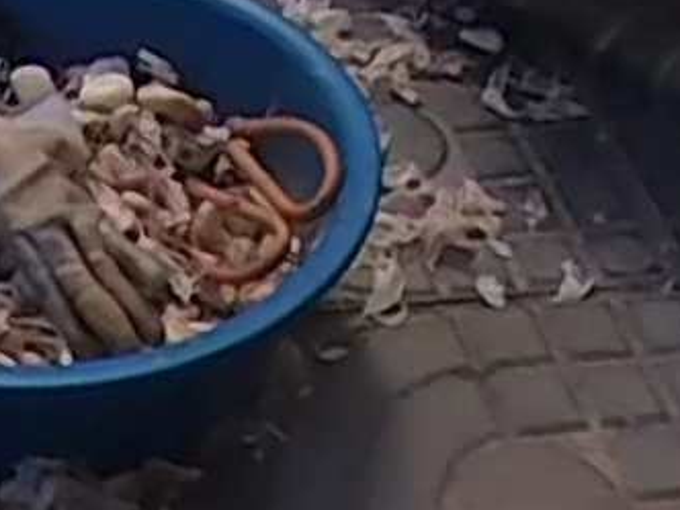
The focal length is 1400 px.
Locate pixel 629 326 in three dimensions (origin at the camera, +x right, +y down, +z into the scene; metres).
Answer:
(0.163, 0.040, 0.807)

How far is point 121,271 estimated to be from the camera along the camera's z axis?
0.655 metres

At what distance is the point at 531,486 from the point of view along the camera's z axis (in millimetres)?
734

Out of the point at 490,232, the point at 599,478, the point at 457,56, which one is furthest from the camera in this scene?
the point at 457,56

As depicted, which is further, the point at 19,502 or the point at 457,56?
the point at 457,56

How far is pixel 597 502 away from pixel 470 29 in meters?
0.367

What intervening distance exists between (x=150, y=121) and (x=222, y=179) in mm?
56

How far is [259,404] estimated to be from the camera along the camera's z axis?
2.436 ft

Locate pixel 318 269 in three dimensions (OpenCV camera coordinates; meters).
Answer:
(-0.010, 0.007, 0.649)

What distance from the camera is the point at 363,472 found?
0.730m

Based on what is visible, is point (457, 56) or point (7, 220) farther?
point (457, 56)

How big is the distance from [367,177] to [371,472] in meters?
0.156

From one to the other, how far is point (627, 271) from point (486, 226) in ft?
0.280

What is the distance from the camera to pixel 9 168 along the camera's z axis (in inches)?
26.29

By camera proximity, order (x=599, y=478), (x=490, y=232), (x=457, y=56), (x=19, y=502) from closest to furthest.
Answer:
(x=19, y=502), (x=599, y=478), (x=490, y=232), (x=457, y=56)

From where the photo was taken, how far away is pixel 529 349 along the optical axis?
791 millimetres

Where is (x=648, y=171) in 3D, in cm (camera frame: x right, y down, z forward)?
(19.0, -5.2, 88.7)

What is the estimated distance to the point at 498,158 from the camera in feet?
2.927

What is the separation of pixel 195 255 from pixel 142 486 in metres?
0.121

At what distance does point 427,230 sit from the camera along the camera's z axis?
0.840m

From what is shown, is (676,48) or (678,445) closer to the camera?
(678,445)

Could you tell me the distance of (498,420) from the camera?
29.68 inches

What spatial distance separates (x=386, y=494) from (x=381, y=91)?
1.027 feet
